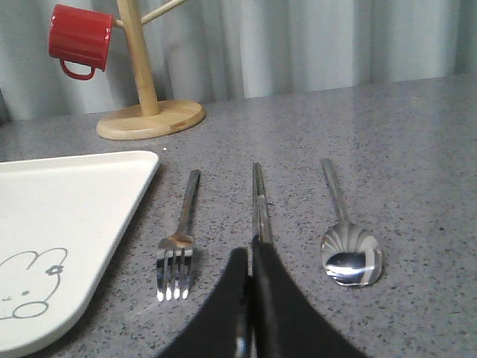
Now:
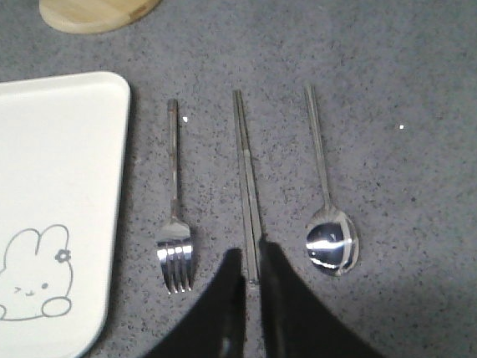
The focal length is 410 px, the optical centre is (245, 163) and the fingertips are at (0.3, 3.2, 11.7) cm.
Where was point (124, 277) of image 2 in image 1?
[114, 288]
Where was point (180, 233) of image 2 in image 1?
[183, 244]
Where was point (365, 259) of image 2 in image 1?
[391, 274]
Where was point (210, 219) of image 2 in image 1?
[218, 244]
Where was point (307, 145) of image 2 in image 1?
[323, 195]
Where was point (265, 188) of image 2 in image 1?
[279, 223]
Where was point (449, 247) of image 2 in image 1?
out of view
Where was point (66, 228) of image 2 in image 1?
[66, 250]
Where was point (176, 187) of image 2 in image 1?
[187, 219]
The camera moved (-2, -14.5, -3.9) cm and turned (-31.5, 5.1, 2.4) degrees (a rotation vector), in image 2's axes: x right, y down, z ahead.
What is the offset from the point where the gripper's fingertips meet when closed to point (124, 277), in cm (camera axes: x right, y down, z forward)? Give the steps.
Match in image 1: (114, 288)
Lens distortion: small
With the camera's turn undone = (114, 288) rotated by (31.5, -5.1, -2.4) degrees = (75, 63)
Parallax in y = 63 - 277 = -214 px
Pixels from centre = 63 - 163 = -100 px
Depth = (focal length × move down - pixels from centre × move ahead) / parallax = (410 × (-14.5) - (-100) × (-3.9)) / (-214) = (-5945 - 390) / (-214) = -6335 / (-214) = 29.6 cm
Right of the camera ≈ -8.6 cm
Down from the camera ≈ 8.1 cm
Offset = (right, down, depth) - fingertips = (-8.6, 8.1, 29.6) - (0.3, 3.2, 11.7) = (-8.9, 4.9, 17.9) cm
Between the fingers? no
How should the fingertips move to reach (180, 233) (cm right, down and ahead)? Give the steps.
Match in image 1: (183, 244)
Lens distortion: small
With the camera's turn undone = (183, 244) rotated by (31.5, -5.1, -2.4) degrees = (139, 14)
Parallax in y = 14 - 233 = -219 px
Pixels from centre = 14 - 163 = -149 px
Depth = (focal length × move down - pixels from centre × move ahead) / parallax = (410 × (-14.5) - (-149) × (-3.9)) / (-219) = (-5945 - 581.1) / (-219) = -6526.1 / (-219) = 29.8 cm
Right of the camera = (x - centre x) × depth / focal length = (180 - 245) × 29.8 / 410 = -4.7 cm
Down from the camera = (y - centre y) × depth / focal length = (233 - 163) × 29.8 / 410 = 5.1 cm
Offset = (right, down, depth) - fingertips = (-4.7, 5.1, 29.8) - (0.3, 3.2, 11.7) = (-5.0, 1.9, 18.1) cm
Between the fingers? no
